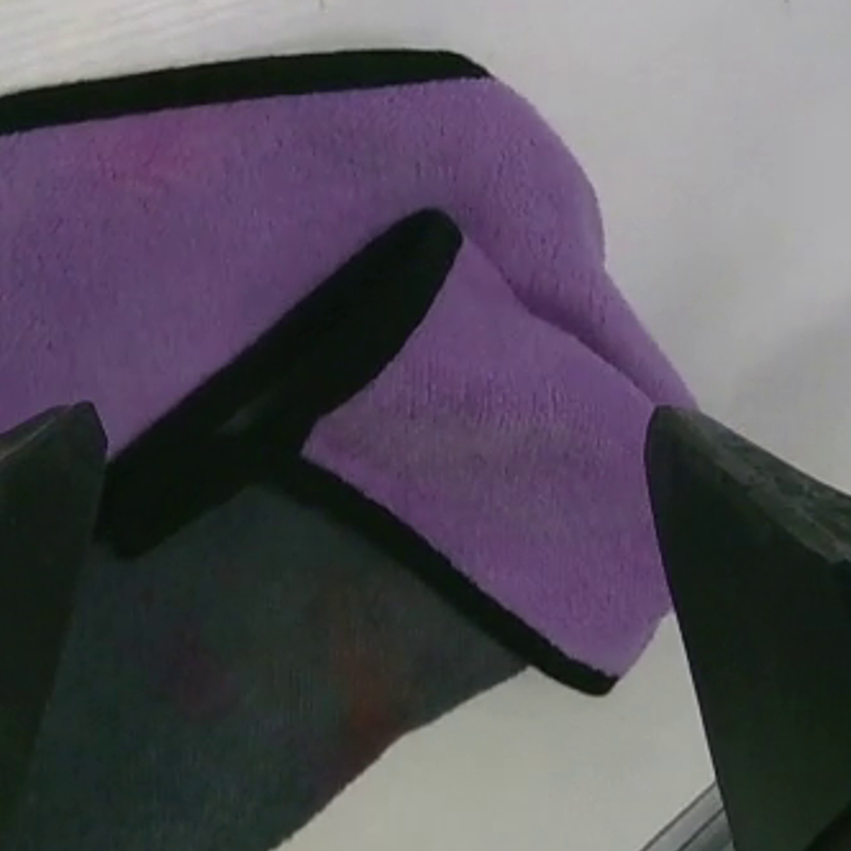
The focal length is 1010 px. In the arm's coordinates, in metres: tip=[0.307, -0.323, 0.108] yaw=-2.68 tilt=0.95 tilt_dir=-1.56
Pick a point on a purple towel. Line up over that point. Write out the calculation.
Purple towel: pixel (316, 275)
Spot straight below the gripper: (175, 363)
Gap right in the picture ≈ 0.035 m
Gap up in the picture ≈ 0.019 m
Picture right, in the arm's axes = (cos(yaw), sin(yaw)) = (cos(-2.68), sin(-2.68)) = (-0.895, -0.445)
Picture up, in the arm's axes = (-sin(yaw), cos(yaw)) = (0.445, -0.895)
Move = gap right · picture right + gap up · picture up = 0.035 · (-0.895, -0.445) + 0.019 · (0.445, -0.895) = (-0.023, -0.033) m
Goal = tip + move = (0.307, -0.323) + (-0.023, -0.033) = (0.284, -0.356) m
Distance to move = √((-0.023)² + (-0.033)²) = 0.040 m
Lined up to begin with (within 0.02 m)? 0.040 ≥ 0.02, so no
